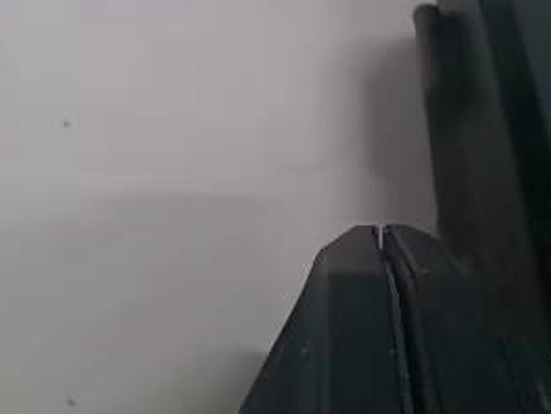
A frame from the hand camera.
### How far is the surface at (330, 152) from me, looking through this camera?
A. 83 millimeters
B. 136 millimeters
B. 136 millimeters

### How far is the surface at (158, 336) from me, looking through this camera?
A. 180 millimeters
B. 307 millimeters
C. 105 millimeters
C. 105 millimeters

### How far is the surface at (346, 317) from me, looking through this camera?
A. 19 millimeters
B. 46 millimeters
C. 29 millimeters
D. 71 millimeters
D. 71 millimeters

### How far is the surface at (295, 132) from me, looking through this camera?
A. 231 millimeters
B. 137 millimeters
B. 137 millimeters

